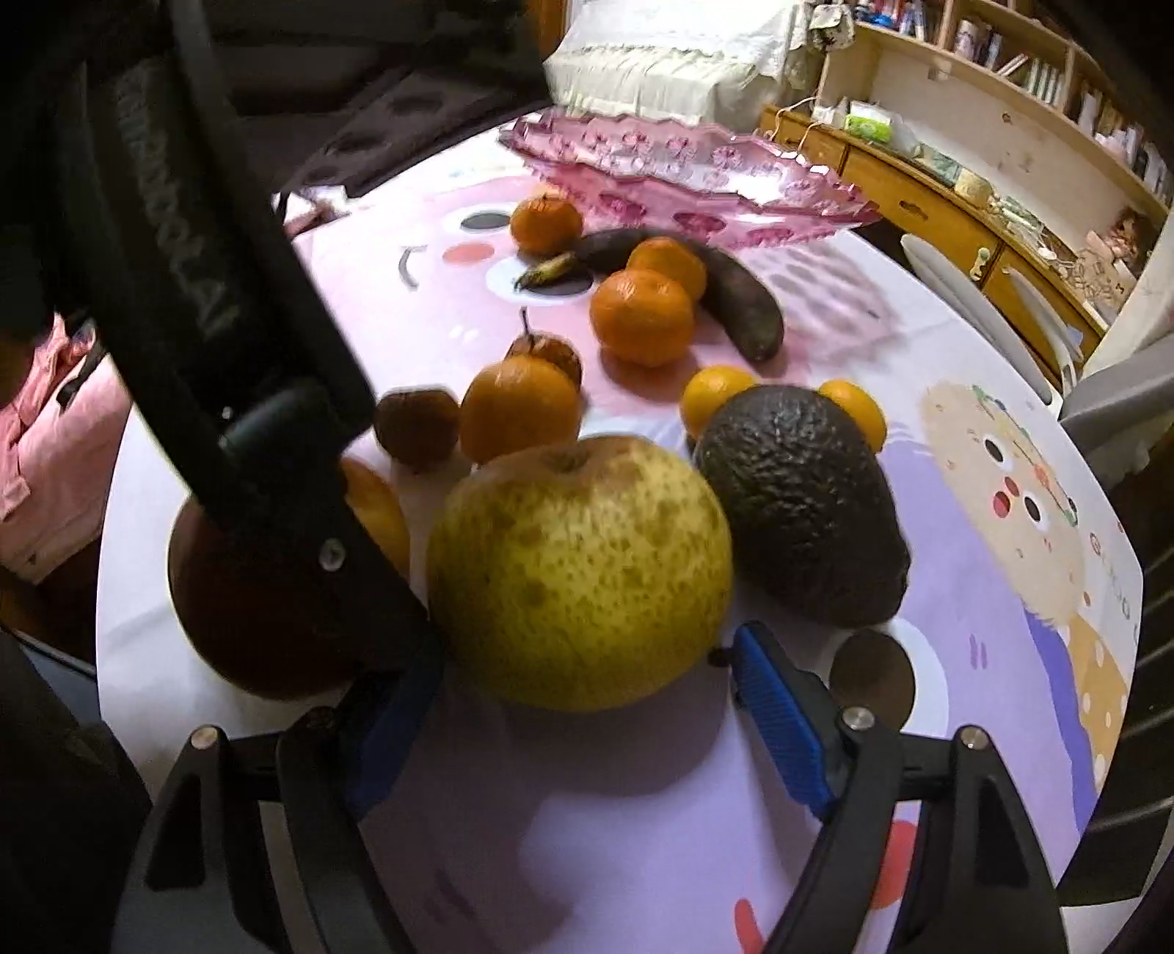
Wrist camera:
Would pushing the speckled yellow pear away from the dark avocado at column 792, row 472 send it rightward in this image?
No.

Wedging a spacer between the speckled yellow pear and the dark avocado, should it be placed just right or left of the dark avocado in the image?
Left.

